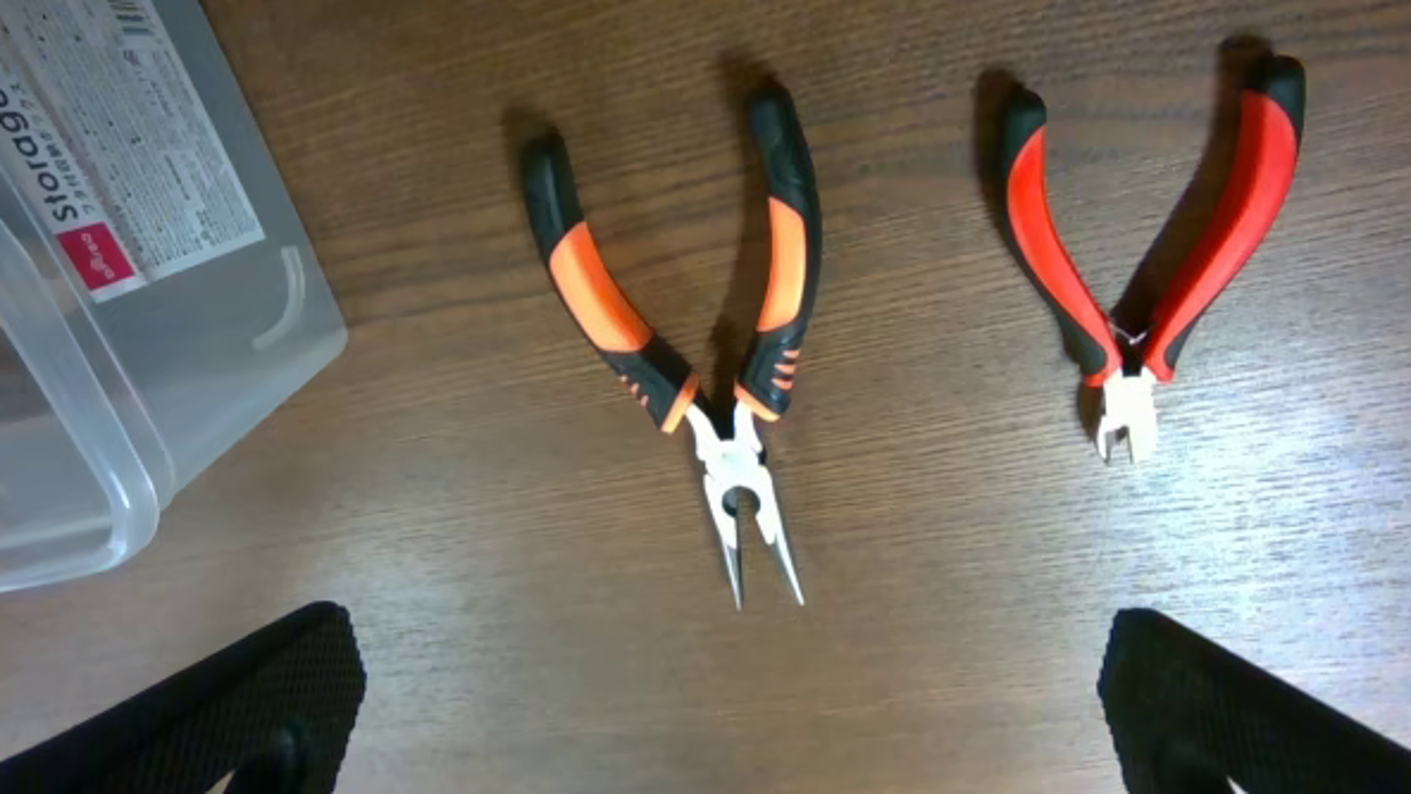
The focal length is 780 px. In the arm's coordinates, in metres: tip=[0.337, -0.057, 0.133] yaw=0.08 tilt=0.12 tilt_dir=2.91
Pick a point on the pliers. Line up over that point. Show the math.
Pliers: pixel (649, 366)
Spot straight below the gripper: (784, 314)
Offset right in the image ≈ -0.039 m
Offset up in the image ≈ -0.018 m
Image right, in the arm's axes = (cos(yaw), sin(yaw)) = (cos(0.08), sin(0.08)) = (0.997, 0.080)
Image up, in the arm's axes = (-sin(yaw), cos(yaw)) = (-0.080, 0.997)
Move = offset right * image right + offset up * image up = -0.039 * (0.997, 0.080) + (-0.018) * (-0.080, 0.997) = (-0.037, -0.021) m
Goal = tip + move = (0.337, -0.057) + (-0.037, -0.021) = (0.300, -0.078) m
Length of the move = sqrt((-0.037)^2 + (-0.021)^2) = 0.043 m
Lined up already (within 0.02 m)? 0.043 >= 0.02, so no
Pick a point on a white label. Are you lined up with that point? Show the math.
White label: pixel (72, 39)
Spot straight below the gripper: (784, 314)
Offset right in the image ≈ -0.156 m
Offset up in the image ≈ 0.070 m
Image right, in the arm's axes = (cos(yaw), sin(yaw)) = (cos(0.08), sin(0.08)) = (0.997, 0.080)
Image up, in the arm's axes = (-sin(yaw), cos(yaw)) = (-0.080, 0.997)
Move = offset right * image right + offset up * image up = -0.156 * (0.997, 0.080) + 0.070 * (-0.080, 0.997) = (-0.161, 0.057) m
Goal = tip + move = (0.337, -0.057) + (-0.161, 0.057) = (0.176, 0.000) m
Length of the move = sqrt((-0.161)^2 + 0.057^2) = 0.171 m
Lined up (within 0.02 m)? 0.171 >= 0.02, so no
